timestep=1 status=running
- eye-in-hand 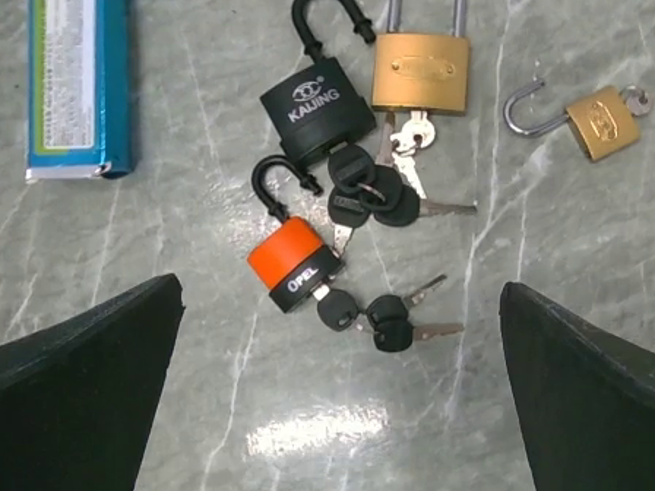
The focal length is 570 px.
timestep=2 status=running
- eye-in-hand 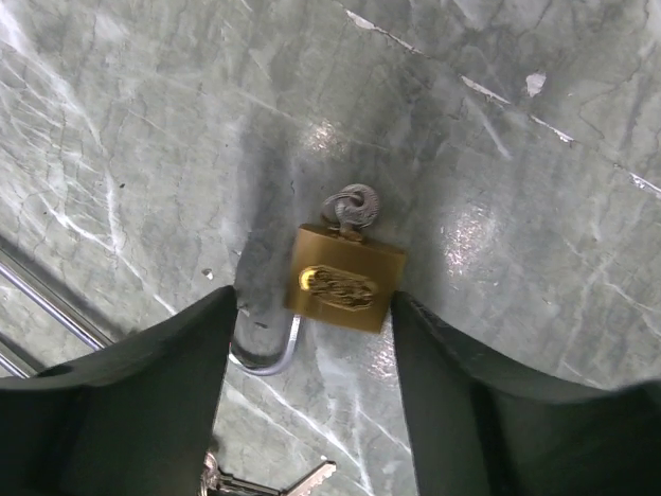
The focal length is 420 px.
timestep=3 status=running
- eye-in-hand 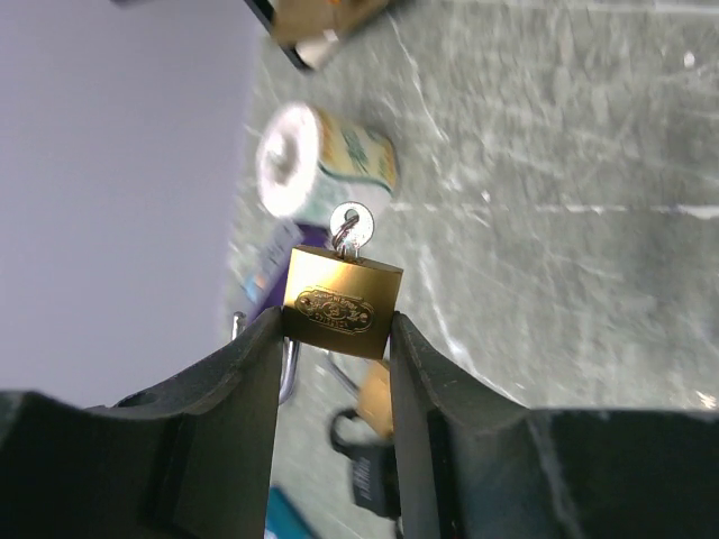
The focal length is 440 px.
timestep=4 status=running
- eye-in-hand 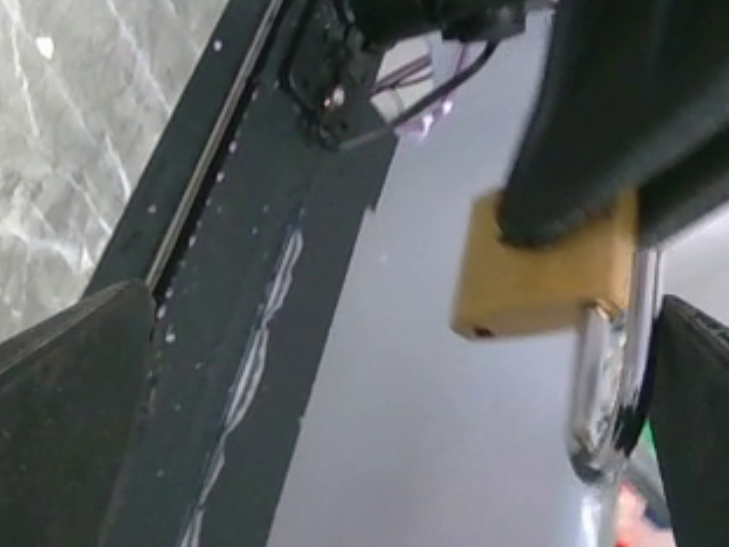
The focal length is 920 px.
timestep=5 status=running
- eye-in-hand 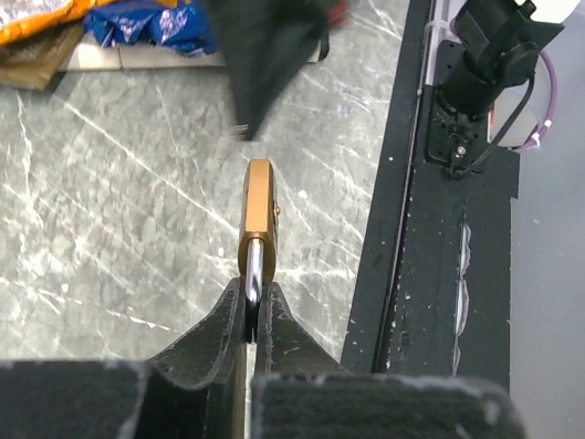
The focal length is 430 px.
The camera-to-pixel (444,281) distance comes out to seventeen inches.
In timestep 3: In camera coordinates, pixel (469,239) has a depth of fourteen inches.
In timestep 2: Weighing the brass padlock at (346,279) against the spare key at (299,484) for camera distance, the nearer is the brass padlock.
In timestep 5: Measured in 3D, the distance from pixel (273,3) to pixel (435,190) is thirteen inches.
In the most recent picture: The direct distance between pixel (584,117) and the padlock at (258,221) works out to twenty-four inches.
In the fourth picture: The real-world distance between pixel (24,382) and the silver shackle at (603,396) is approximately four inches.
